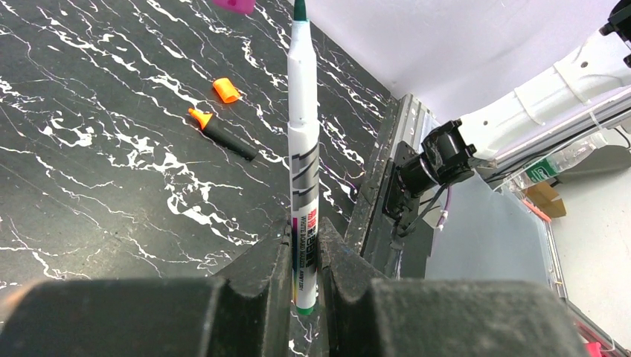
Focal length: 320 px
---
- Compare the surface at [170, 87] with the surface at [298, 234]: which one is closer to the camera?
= surface at [298, 234]
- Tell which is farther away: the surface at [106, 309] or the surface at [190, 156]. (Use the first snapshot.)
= surface at [190, 156]
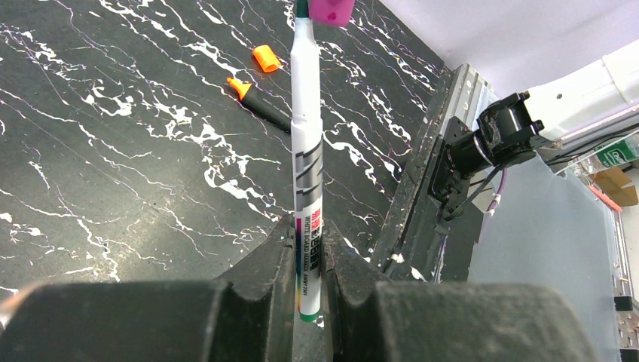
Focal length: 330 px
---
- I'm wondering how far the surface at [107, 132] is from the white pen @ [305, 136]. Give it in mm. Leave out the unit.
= 286
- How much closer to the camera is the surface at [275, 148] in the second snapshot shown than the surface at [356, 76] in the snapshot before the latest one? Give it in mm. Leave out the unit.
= 296
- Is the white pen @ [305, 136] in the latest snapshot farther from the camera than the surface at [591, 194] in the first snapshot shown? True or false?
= false
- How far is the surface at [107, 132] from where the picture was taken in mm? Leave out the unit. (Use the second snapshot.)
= 305
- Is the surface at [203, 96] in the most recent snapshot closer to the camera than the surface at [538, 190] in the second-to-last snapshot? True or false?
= true
